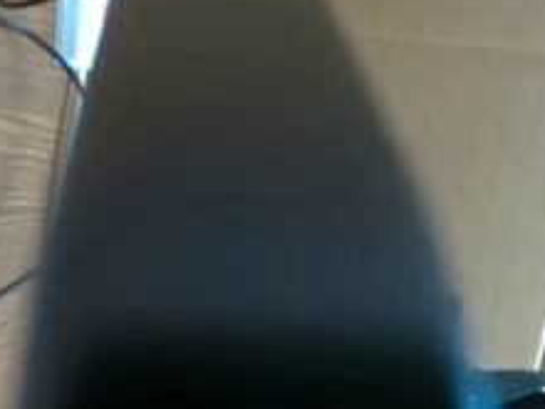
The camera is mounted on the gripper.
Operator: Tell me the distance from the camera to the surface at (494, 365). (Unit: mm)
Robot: 988 millimetres
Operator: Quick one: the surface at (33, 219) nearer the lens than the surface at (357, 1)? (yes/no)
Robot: yes
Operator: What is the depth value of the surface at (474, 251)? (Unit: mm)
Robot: 994 millimetres
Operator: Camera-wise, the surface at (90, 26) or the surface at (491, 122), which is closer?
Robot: the surface at (90, 26)
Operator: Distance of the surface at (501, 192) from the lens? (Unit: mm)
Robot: 986 millimetres
